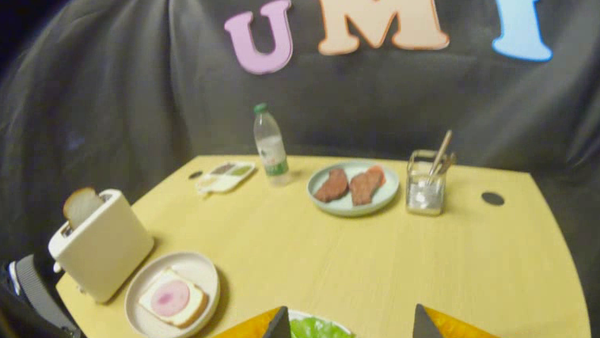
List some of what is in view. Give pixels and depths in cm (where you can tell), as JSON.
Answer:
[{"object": "pale plate", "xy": [149, 324]}, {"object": "yellow table", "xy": [398, 264], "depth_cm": 37.3}, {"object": "small flat white pack", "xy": [225, 176], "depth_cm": 76.8}, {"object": "plastic bottle", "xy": [271, 145], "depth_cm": 62.6}, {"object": "cream toaster", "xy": [101, 246]}, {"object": "pink round slice", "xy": [172, 298], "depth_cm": 35.1}]

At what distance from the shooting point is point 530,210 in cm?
41.4

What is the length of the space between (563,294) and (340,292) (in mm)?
396

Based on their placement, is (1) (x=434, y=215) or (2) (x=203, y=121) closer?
(1) (x=434, y=215)

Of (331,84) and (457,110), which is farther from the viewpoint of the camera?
(331,84)

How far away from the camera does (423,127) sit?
0.694m

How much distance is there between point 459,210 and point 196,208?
0.649 metres

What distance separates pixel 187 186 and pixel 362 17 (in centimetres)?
78.7

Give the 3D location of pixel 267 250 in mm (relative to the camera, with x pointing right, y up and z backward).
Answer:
(-66, -170, -462)

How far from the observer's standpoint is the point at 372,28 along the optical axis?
24.32 inches

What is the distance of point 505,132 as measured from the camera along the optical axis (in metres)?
0.561

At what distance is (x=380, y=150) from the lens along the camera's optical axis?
2.611 ft

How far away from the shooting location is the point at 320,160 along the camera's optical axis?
79.4 centimetres

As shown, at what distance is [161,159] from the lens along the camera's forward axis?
1.040 metres

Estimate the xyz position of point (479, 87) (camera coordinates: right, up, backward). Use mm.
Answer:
(462, 284, -557)

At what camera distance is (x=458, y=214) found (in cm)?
46.0

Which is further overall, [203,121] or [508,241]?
[203,121]

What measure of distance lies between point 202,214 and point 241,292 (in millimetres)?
308
